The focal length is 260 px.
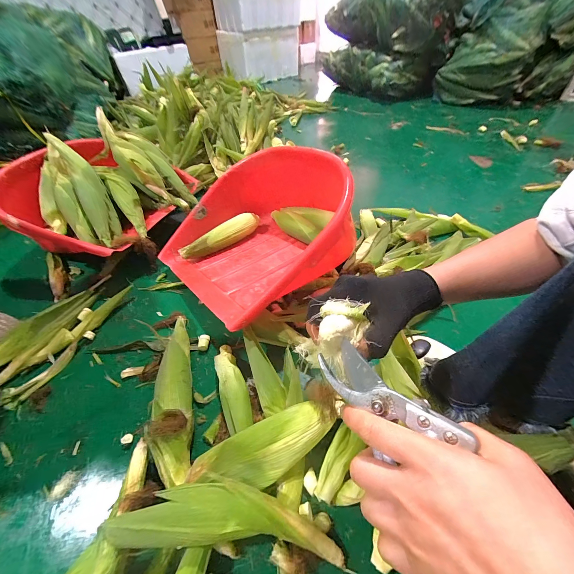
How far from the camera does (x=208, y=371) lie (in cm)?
55.2

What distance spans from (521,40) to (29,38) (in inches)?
90.01

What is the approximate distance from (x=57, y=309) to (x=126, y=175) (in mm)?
481

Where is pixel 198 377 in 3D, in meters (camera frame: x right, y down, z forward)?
(-0.183, 0.187, 0.541)

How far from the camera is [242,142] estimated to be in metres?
1.129

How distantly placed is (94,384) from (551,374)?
73.6 cm

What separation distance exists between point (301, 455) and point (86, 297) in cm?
65.6

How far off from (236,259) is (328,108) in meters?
1.558

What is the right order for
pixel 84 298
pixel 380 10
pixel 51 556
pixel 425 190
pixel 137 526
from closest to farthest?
1. pixel 137 526
2. pixel 51 556
3. pixel 84 298
4. pixel 425 190
5. pixel 380 10

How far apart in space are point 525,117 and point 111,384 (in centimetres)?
237.2

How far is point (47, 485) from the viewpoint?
1.411ft

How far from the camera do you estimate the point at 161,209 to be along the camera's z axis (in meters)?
0.837

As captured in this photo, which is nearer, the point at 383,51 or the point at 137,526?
the point at 137,526

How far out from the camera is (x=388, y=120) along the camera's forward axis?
1.543 meters

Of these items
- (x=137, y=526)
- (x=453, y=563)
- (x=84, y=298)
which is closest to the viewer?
(x=453, y=563)

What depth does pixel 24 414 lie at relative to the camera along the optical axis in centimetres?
51.0

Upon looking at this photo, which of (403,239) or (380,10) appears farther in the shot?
(380,10)

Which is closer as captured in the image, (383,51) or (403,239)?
(403,239)

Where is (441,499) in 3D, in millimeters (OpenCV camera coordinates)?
(85, 117, 144)

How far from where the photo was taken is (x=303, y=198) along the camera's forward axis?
33.57 inches

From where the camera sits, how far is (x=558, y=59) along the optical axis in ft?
4.747

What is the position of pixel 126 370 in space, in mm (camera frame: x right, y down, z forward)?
(-341, 177, 555)

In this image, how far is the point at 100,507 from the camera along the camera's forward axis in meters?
0.402
